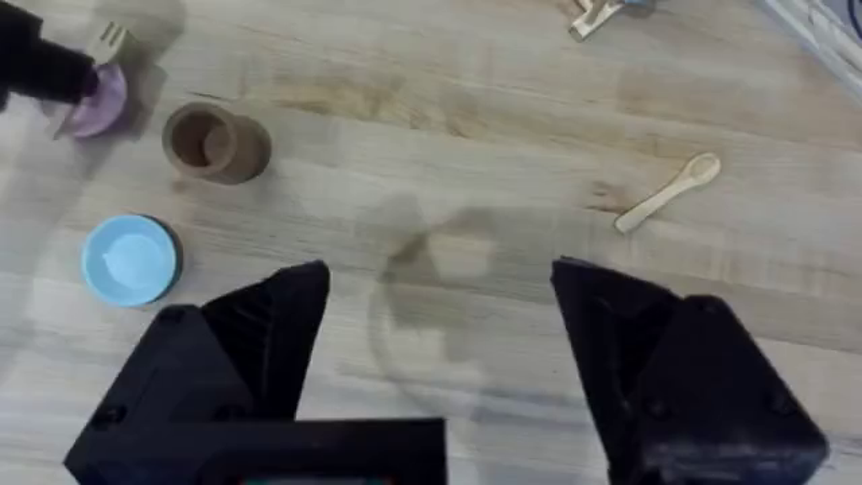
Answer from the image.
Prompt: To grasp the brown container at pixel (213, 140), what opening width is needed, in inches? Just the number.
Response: 2.2

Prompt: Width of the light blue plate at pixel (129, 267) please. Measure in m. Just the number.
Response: 0.081

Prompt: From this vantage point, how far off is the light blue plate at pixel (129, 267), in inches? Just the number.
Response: 16.9

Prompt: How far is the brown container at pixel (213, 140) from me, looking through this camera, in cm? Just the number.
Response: 42.2

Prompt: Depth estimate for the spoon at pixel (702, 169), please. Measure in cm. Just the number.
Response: 44.4

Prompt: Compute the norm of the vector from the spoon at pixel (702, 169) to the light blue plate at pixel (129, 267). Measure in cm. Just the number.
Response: 51.4

